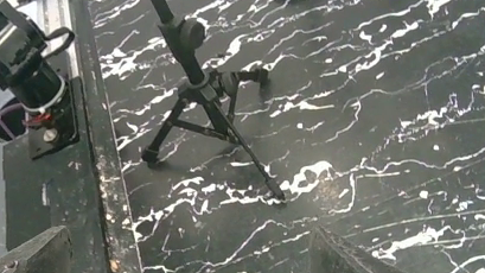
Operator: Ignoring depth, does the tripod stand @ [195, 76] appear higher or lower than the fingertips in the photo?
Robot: higher
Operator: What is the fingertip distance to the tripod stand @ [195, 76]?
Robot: ~27.6 centimeters
